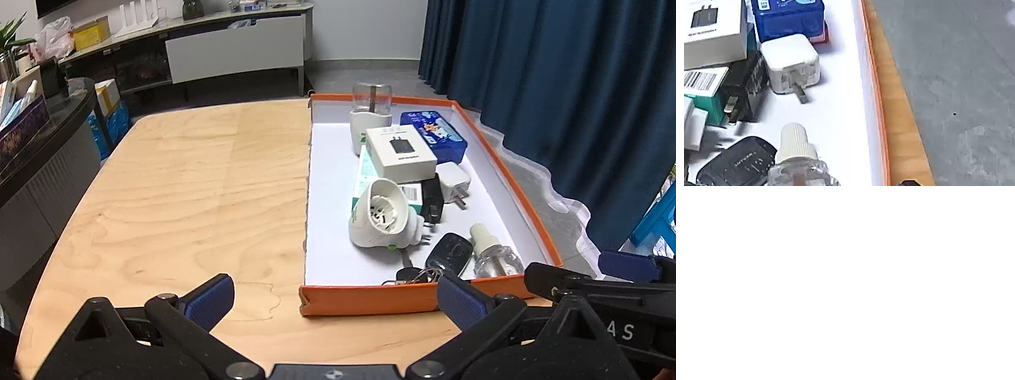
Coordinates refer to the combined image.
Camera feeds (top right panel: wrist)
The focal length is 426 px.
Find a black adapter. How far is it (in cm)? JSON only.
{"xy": [748, 91], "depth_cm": 31.1}
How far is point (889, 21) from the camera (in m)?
1.104
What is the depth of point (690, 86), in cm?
29.8
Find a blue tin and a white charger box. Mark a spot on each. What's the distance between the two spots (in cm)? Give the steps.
Blue tin: at (788, 3), depth: about 34.6 cm
White charger box: at (711, 32), depth: about 31.3 cm
Gap across the image: about 6.3 cm
Depth gap = 34.6 - 31.3 = 3.3 cm
Total distance = sqrt(gap across the image^2 + depth gap^2) = sqrt(6.3^2 + 3.3^2) = 7.1 cm
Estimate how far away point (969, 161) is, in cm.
74.3
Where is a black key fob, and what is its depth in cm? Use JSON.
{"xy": [737, 168], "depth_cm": 25.8}
